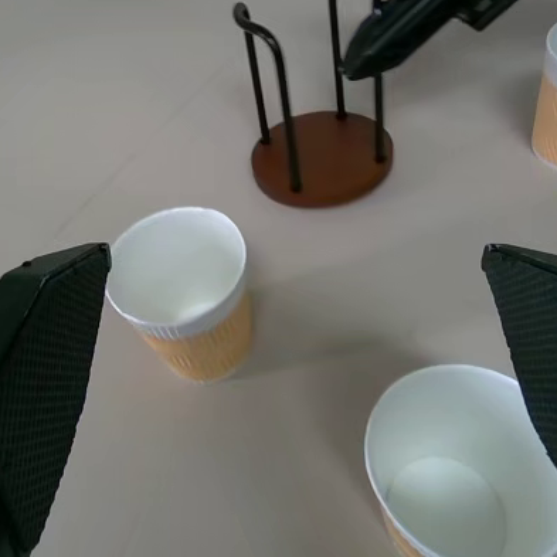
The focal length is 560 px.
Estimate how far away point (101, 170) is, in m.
0.48
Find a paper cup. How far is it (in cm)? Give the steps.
Pixel: (176, 279)
Endpoints: (171, 210), (185, 376)
Apparent size = √((185 − 171)² + (376 − 210)²) = 167 px
Physical size ≈ 9.3 cm
Distance = focal length × physical size / apparent size = 560 × 9.3 / 167 = 31.2 cm
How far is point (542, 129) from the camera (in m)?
0.38
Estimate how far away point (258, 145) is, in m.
0.44
